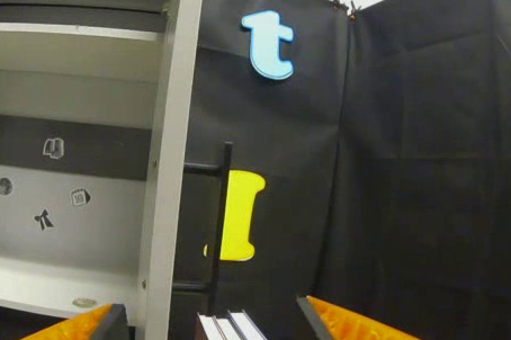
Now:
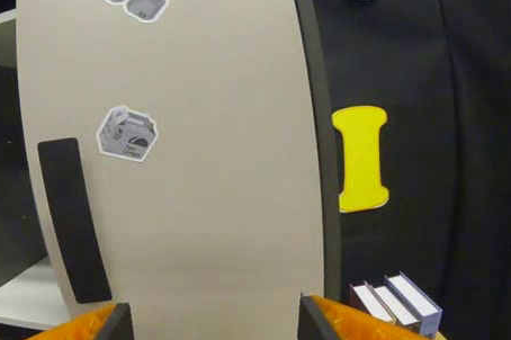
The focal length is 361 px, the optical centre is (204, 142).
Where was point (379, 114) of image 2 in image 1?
[258, 181]
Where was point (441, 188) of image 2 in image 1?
[305, 253]
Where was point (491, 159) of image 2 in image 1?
[355, 233]
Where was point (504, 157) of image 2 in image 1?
[368, 232]
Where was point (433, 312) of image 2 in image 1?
out of view
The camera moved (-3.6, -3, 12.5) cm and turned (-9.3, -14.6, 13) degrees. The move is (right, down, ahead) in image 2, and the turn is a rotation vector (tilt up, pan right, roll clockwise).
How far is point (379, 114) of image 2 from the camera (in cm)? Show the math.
Match in image 1: (258, 181)
Lens distortion: too large to triangulate
Estimated depth ≈ 93.3 cm
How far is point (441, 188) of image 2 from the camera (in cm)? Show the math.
Match in image 1: (305, 253)
Lens distortion: too large to triangulate
Estimated depth ≈ 92.6 cm
